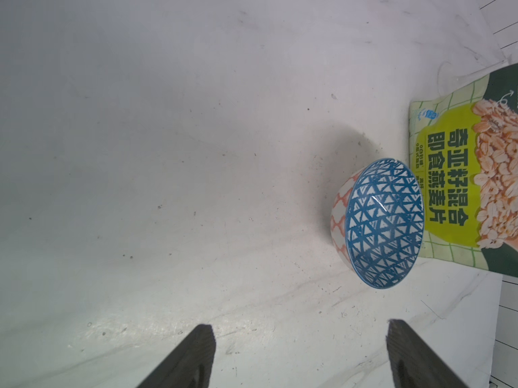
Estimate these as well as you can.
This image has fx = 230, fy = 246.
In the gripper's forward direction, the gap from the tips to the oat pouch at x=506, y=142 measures 18.0 centimetres.
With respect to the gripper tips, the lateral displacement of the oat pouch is 23.4 centimetres to the right.
